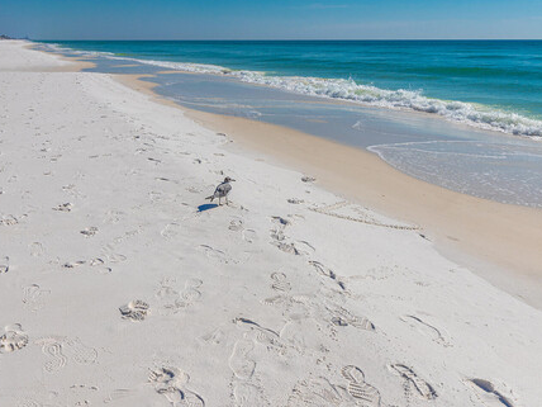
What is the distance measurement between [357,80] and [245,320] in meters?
31.2

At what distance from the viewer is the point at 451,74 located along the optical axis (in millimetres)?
37715

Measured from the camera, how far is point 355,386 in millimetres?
2908

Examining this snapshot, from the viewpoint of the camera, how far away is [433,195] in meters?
7.96

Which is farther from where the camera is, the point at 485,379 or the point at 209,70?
the point at 209,70

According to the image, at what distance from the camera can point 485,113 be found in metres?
17.0

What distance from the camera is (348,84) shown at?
1108 inches

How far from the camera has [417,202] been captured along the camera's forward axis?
7.58 meters

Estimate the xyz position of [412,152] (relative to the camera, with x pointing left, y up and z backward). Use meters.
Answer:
(-3.68, 1.32, -11.22)

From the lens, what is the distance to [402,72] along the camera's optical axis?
3834cm

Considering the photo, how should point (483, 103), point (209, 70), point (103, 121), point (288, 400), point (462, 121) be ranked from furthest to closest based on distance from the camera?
point (209, 70)
point (483, 103)
point (462, 121)
point (103, 121)
point (288, 400)

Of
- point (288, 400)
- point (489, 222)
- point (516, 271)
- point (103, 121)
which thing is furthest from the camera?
point (103, 121)

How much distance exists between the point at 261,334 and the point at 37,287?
6.91 feet

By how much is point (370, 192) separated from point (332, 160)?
93.6 inches

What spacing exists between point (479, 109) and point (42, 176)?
1768 centimetres

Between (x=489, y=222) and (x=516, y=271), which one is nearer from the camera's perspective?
(x=516, y=271)

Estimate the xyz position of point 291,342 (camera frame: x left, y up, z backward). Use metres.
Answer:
(-0.16, -1.09, -3.29)

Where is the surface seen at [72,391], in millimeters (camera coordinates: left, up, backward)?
(1277, -1207, -2672)

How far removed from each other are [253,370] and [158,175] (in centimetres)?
461

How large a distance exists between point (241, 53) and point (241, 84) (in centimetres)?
5475

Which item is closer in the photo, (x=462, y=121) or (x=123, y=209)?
(x=123, y=209)

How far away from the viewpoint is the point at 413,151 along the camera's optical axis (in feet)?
37.3

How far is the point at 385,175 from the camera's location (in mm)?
9058
